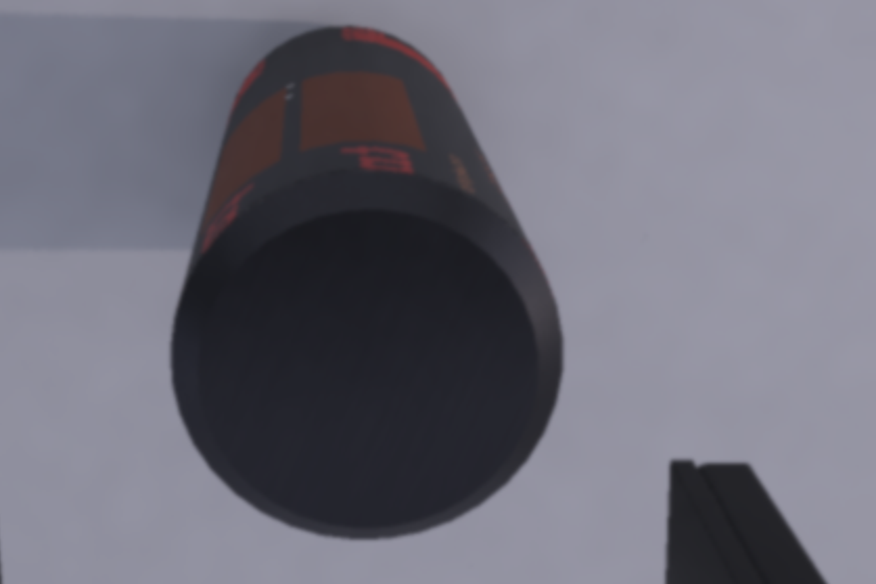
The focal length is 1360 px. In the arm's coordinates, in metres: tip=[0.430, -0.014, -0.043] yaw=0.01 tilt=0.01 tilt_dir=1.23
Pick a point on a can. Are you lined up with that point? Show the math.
Can: pixel (360, 300)
Where the gripper would land: (328, 377)
Gap right in the picture ≈ 0.004 m
Gap up in the picture ≈ 0.010 m
Picture right, in the arm's axes = (cos(yaw), sin(yaw)) = (cos(0.01), sin(0.01)) = (1.000, 0.010)
Picture up, in the arm's axes = (-sin(yaw), cos(yaw)) = (-0.010, 1.000)
Move = gap right · picture right + gap up · picture up = 0.004 · (1.000, 0.010) + 0.010 · (-0.010, 1.000) = (0.004, 0.010) m
New position = tip + move = (0.430, -0.014) + (0.004, 0.010) = (0.434, -0.004) m
Length of the move = √(0.004² + 0.010²) = 0.011 m
Lined up (within 0.02 m)? 0.011 < 0.02, so yes
